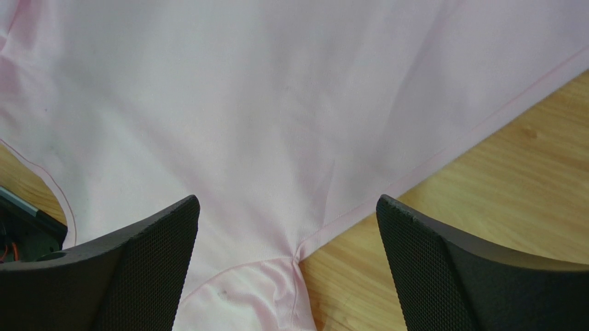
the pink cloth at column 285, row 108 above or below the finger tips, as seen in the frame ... above
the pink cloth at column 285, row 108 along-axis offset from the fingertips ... 10 cm
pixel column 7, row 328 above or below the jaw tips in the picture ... below
